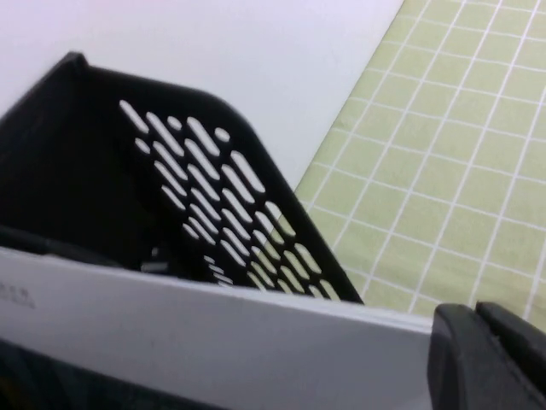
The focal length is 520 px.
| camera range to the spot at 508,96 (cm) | 58.1 |
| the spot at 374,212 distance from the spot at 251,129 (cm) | 32.9 |
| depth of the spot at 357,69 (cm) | 62.1 |
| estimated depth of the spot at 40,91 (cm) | 22.0 |
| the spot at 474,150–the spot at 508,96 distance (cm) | 9.1 |
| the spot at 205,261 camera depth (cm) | 36.3 |
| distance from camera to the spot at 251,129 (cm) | 21.0 |
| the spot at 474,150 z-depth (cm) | 54.3 |
